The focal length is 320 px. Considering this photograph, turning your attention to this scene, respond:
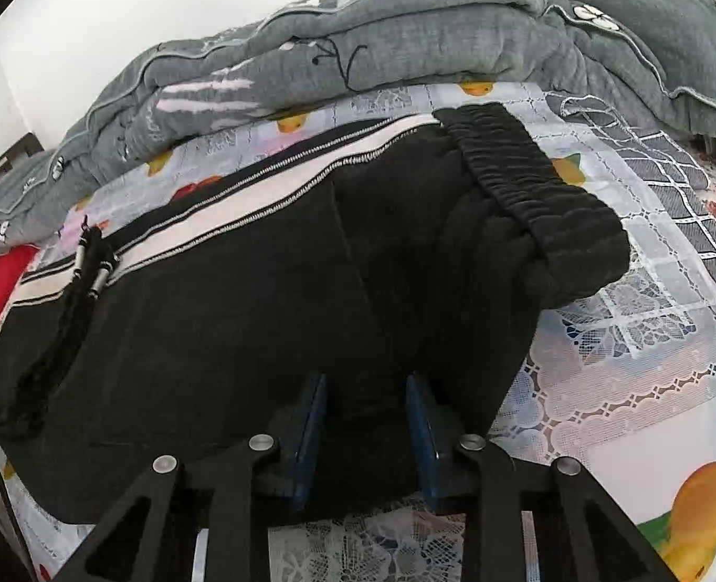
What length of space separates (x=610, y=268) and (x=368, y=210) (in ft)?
0.39

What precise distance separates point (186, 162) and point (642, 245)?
20.95 inches

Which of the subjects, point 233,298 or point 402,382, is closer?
point 402,382

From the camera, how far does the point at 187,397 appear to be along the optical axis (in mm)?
138

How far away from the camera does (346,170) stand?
0.19m

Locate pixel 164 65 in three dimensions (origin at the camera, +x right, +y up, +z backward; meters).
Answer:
(-0.314, 0.364, -0.356)

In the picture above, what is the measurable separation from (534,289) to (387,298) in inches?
2.49

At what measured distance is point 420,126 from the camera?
0.18 m

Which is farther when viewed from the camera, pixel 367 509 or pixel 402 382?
pixel 402 382

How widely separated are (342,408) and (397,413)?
0.02 m

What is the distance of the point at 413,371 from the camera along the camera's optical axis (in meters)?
0.12

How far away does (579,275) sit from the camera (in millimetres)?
97

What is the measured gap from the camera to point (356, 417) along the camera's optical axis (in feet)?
0.38

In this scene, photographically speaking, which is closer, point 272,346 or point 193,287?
point 272,346

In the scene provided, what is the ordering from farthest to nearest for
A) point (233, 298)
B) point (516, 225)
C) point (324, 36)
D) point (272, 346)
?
point (324, 36) → point (233, 298) → point (272, 346) → point (516, 225)

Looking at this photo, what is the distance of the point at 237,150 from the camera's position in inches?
15.20

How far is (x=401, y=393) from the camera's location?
0.12 meters

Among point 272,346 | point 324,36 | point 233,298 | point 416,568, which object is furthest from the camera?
point 324,36

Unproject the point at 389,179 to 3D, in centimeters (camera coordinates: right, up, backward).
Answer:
(1.6, 5.8, -16.2)

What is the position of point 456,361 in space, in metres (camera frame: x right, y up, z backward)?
(0.036, -0.025, -0.111)

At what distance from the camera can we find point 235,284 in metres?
0.17

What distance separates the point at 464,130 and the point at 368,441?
0.16 metres

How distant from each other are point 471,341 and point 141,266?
0.25 m
